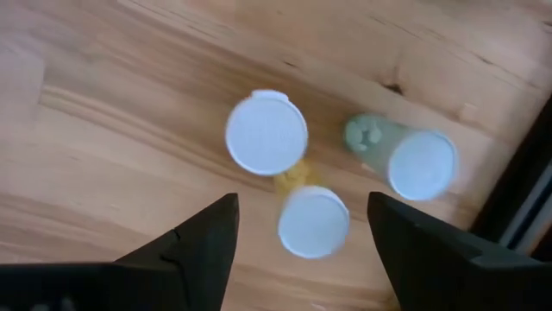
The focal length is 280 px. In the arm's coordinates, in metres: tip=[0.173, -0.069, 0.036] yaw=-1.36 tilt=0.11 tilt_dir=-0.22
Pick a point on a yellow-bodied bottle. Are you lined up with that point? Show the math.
Yellow-bodied bottle: at (312, 219)
Going straight down, the gripper lands at: (308, 203)
Error right in the picture ≈ 0.000 m
Error up in the picture ≈ -0.002 m
Picture right, in the arm's axes = (cos(yaw), sin(yaw)) = (cos(-1.36), sin(-1.36)) = (0.209, -0.978)
Picture up, in the arm's axes = (-sin(yaw), cos(yaw)) = (0.978, 0.209)
Move = error right · picture right + error up · picture up = 0.000 · (0.209, -0.978) + (-0.002) · (0.978, 0.209) = (-0.002, 0.000) m
Target = tip + move = (0.173, -0.069) + (-0.002, 0.000) = (0.171, -0.069) m
Distance to move = √((-0.002)² + 0.000²) = 0.002 m
Lined up (within 0.02 m)? 0.002 < 0.02, so yes
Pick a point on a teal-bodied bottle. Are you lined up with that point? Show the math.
Teal-bodied bottle: at (405, 155)
Going straight down, the gripper lands at: (308, 203)
Error right in the picture ≈ 0.032 m
Error up in the picture ≈ 0.021 m
Picture right, in the arm's axes = (cos(yaw), sin(yaw)) = (cos(-1.36), sin(-1.36)) = (0.209, -0.978)
Picture up, in the arm's axes = (-sin(yaw), cos(yaw)) = (0.978, 0.209)
Move = error right · picture right + error up · picture up = 0.032 · (0.209, -0.978) + 0.021 · (0.978, 0.209) = (0.027, -0.027) m
Target = tip + move = (0.173, -0.069) + (0.027, -0.027) = (0.200, -0.096) m
Distance to move = √(0.027² + (-0.027)²) = 0.038 m
Lined up (within 0.02 m)? 0.038 ≥ 0.02, so no
